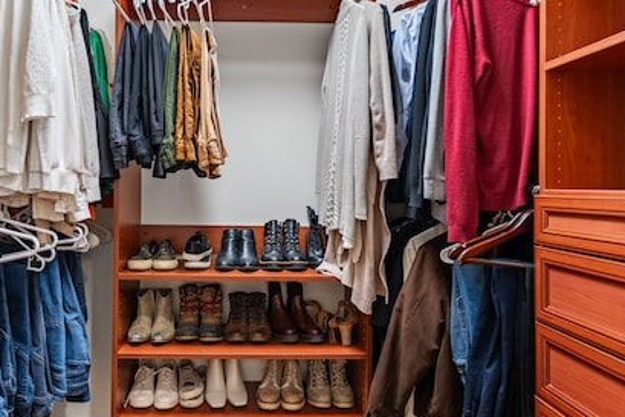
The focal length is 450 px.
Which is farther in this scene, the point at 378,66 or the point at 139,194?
the point at 139,194

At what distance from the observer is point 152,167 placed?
4.85 feet

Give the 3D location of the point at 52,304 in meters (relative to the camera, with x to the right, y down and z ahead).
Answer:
(-0.77, 0.29, 1.24)

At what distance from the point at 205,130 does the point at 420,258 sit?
2.49ft

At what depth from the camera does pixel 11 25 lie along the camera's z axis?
1.00 meters

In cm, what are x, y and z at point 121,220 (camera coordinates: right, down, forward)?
(-67, 4, 150)

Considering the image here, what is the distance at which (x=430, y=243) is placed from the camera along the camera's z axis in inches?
53.3

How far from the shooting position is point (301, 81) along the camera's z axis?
6.14ft

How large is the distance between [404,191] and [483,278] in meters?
0.36

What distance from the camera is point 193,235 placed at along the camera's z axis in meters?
1.68

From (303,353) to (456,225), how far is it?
2.39 ft

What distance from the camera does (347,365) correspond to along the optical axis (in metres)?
1.82

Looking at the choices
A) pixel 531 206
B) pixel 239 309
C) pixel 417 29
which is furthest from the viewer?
pixel 239 309

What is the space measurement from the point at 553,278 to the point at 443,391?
43 centimetres

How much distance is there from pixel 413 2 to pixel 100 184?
122cm

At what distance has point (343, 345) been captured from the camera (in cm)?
167

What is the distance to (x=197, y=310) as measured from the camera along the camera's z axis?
1687 mm

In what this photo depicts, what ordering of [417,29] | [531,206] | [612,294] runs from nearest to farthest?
1. [612,294]
2. [531,206]
3. [417,29]

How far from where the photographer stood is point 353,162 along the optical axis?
4.55 feet

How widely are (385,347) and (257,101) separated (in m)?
1.07

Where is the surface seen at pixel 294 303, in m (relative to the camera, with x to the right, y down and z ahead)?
(-0.08, 0.37, 1.80)

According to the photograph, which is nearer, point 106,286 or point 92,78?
point 92,78

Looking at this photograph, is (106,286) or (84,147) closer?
(84,147)
